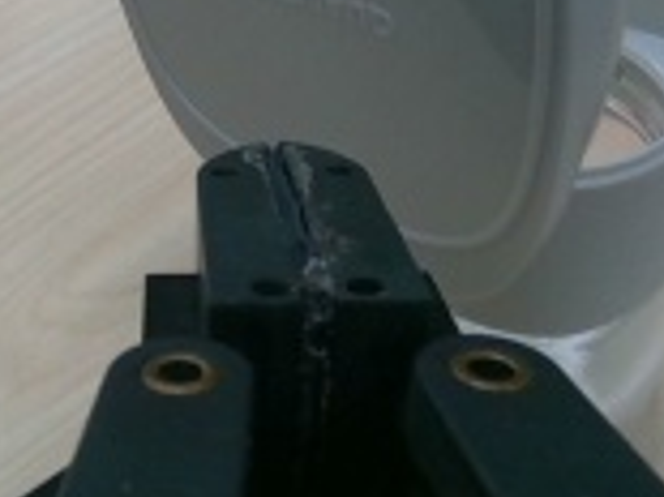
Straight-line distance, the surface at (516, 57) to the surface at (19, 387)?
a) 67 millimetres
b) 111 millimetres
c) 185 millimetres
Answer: c) 185 millimetres
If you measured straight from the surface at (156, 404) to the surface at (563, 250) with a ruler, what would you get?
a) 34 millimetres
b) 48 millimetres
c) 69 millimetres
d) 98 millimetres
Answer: d) 98 millimetres
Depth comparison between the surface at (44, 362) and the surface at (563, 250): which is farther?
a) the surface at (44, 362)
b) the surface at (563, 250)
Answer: a) the surface at (44, 362)
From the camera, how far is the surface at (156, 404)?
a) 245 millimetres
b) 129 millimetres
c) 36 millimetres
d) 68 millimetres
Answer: d) 68 millimetres
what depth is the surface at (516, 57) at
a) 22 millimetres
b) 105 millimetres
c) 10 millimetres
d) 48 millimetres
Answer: b) 105 millimetres
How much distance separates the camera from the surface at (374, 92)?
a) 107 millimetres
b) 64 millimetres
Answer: a) 107 millimetres
